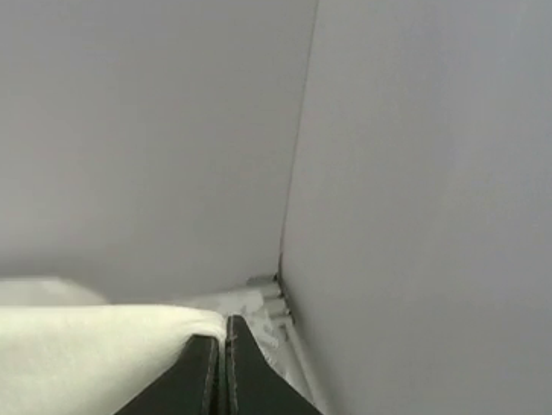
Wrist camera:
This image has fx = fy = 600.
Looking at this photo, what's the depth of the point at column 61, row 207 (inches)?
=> 24.7
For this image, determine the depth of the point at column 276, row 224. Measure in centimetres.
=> 74.7
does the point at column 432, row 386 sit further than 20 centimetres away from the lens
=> yes
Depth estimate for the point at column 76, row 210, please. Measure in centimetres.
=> 63.5
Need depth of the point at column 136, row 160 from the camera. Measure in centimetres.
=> 61.7
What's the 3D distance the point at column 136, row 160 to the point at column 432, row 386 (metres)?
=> 0.360
